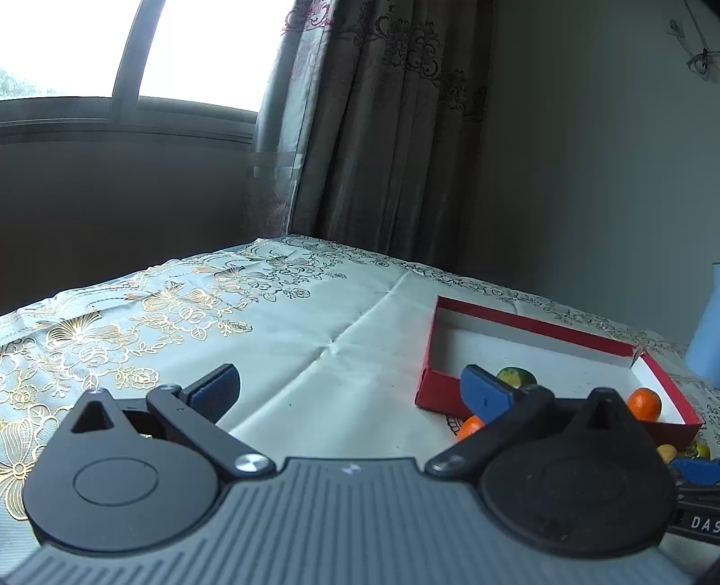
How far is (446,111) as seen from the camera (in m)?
1.09

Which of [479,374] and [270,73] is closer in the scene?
[479,374]

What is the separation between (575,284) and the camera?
40.56 inches

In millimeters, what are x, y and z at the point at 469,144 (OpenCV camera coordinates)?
(485, -581, 1232)

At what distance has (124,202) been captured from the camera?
64.3 cm

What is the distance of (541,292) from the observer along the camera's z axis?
1.13 metres

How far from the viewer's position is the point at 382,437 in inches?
8.00

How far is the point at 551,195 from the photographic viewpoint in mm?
1063

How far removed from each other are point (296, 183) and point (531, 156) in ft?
3.07

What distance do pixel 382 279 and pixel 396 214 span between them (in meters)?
0.53

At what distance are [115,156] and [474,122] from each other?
1276 millimetres

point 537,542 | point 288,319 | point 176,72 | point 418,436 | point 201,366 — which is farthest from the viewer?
point 176,72

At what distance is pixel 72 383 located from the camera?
0.544 feet

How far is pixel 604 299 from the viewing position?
0.95 metres

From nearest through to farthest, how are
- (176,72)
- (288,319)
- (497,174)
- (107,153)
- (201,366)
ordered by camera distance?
(201,366) < (288,319) < (107,153) < (176,72) < (497,174)

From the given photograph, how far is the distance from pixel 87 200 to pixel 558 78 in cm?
159.7

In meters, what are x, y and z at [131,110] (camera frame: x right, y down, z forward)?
(-0.513, -0.409, 0.579)

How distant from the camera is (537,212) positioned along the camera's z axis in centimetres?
111.3

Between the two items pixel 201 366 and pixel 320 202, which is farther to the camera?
pixel 320 202

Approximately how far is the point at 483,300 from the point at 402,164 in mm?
561

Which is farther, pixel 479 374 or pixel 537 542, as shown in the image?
pixel 479 374

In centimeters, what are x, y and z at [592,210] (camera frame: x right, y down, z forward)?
(86.6, -27.1, 95.7)

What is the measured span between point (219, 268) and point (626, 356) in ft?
1.92
